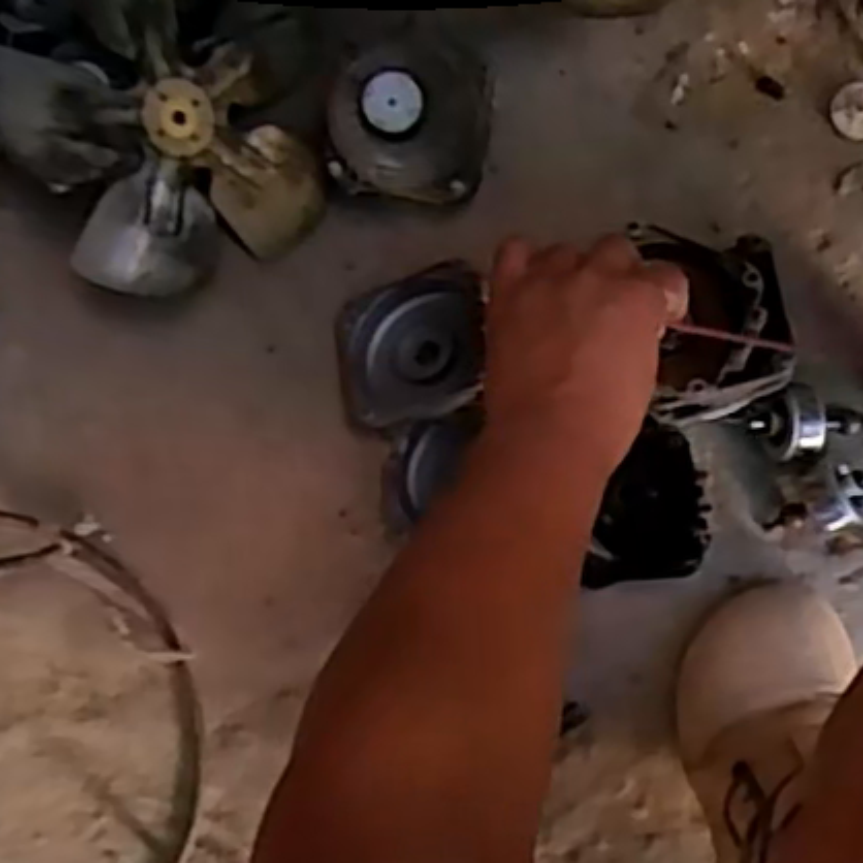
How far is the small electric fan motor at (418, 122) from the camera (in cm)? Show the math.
Opposite edges: (410, 38), (410, 200)
True size: about 8.8 cm
Size in the image = 200 - 38 = 162 px
Focal length: about 1220 px
Depth = focal length * true size / size in the image = 1220 * 8.8 / 162 = 66.3 cm
